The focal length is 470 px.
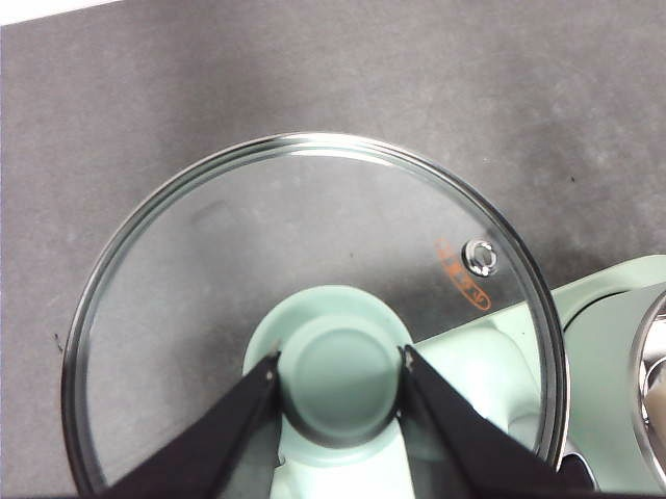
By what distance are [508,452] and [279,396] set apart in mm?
53

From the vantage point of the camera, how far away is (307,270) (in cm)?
39.3

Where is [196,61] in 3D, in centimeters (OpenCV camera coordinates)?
(-12.9, -16.8, 42.4)

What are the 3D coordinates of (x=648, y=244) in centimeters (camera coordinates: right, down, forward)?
(28.4, -0.5, 43.8)

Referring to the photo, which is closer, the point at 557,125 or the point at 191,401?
the point at 191,401

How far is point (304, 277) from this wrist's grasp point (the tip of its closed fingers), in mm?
271

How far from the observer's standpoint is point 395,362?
0.108 m

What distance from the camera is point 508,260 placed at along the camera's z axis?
0.588 feet

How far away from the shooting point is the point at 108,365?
0.356 metres

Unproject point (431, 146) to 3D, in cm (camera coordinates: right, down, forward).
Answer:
(8.3, -9.6, 43.4)

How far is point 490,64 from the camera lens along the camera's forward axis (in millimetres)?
463

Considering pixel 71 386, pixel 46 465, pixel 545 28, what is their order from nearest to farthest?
pixel 71 386 < pixel 46 465 < pixel 545 28

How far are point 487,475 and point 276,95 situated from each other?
0.405 m

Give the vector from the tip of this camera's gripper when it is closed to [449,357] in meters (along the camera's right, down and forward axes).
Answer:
(0.068, 0.039, 0.179)

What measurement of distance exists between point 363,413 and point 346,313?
2.6 cm

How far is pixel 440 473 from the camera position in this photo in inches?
3.31

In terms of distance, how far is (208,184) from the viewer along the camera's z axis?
17.1 cm

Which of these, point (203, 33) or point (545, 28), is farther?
point (545, 28)

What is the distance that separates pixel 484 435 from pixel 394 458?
0.168 meters

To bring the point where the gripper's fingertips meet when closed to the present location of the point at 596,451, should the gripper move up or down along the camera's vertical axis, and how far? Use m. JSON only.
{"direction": "down", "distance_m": 0.094}

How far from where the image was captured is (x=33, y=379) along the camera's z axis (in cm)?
34.6

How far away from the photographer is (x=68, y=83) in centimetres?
40.3

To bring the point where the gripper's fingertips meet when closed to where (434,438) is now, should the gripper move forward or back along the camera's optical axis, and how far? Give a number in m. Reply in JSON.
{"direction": "back", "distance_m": 0.037}

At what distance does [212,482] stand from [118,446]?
32.4cm

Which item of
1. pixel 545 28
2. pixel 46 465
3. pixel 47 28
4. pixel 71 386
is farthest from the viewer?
pixel 545 28

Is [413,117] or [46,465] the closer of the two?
[46,465]

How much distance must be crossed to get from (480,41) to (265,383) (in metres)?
0.463
